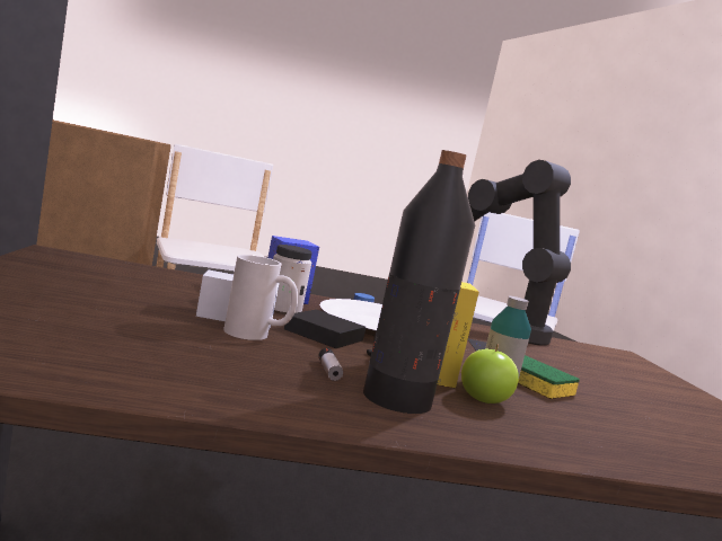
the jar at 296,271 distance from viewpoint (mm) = 1029
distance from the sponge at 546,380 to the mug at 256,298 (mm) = 445
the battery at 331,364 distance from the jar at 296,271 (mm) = 296
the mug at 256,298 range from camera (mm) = 853
